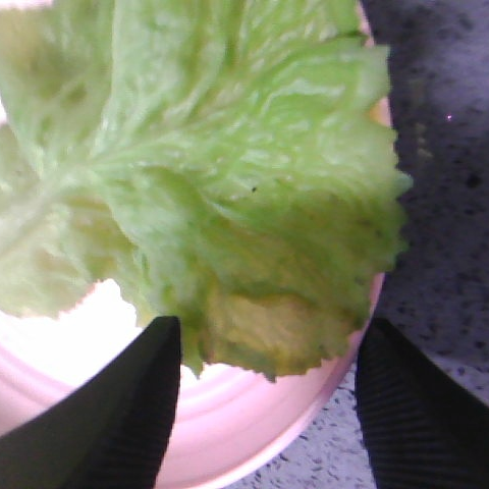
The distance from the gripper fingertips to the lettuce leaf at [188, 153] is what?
I'd put it at 5 cm.
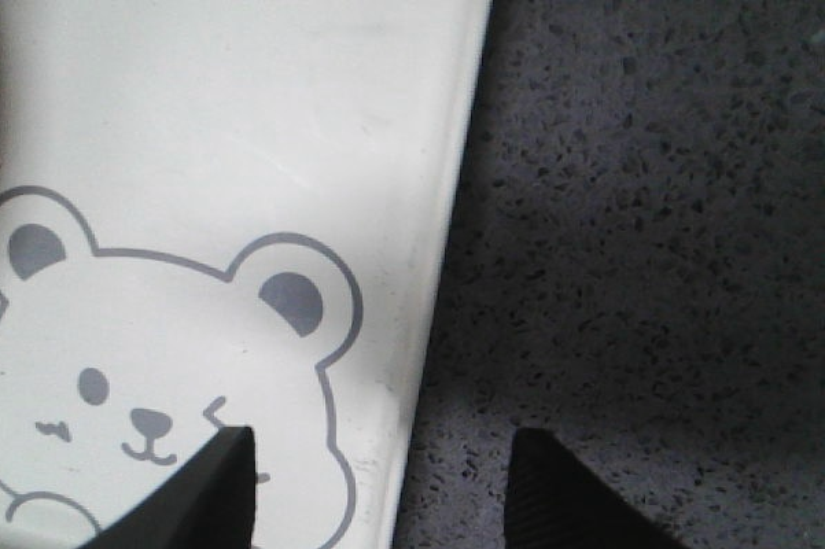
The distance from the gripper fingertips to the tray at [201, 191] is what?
I'd put it at 9 cm.
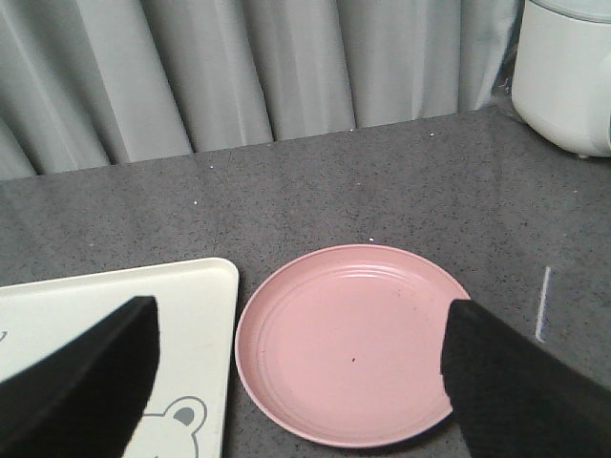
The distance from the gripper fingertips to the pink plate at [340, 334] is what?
I'd put it at 31 cm.
